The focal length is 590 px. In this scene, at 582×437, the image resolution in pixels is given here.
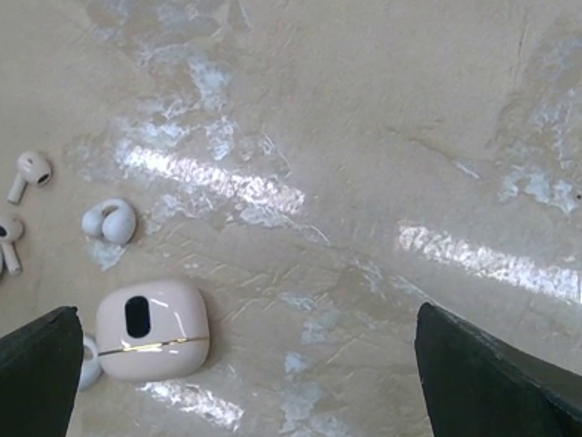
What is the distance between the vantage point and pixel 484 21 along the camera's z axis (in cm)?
26.6

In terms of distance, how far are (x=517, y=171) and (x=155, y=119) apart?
0.568 ft

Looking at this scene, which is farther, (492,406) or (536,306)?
(536,306)

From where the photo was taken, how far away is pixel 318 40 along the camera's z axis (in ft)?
0.932

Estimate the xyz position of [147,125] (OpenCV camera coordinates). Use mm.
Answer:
(-74, -47, 298)

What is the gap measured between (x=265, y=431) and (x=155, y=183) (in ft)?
0.428

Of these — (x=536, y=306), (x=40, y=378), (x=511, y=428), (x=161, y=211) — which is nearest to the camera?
(x=511, y=428)

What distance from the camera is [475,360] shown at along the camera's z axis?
0.109 meters

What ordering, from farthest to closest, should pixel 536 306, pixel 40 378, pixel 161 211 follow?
1. pixel 161 211
2. pixel 536 306
3. pixel 40 378

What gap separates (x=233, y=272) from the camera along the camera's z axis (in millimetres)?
271

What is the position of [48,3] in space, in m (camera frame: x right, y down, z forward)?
(-0.139, -0.122, 0.329)

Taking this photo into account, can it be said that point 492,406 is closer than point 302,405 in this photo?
Yes

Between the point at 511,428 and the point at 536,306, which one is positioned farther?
the point at 536,306

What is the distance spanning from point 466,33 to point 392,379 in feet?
0.508

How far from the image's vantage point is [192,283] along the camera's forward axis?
0.902ft

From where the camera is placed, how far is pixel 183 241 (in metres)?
0.281

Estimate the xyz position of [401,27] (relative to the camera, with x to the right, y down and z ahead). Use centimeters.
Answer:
(5.0, -8.7, 27.5)

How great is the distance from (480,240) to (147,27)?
199mm

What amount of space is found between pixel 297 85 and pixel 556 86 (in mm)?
112

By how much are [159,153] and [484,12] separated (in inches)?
6.46

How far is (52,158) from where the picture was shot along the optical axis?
1.013 feet

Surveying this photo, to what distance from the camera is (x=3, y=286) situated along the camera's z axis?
0.301 meters

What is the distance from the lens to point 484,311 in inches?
9.54
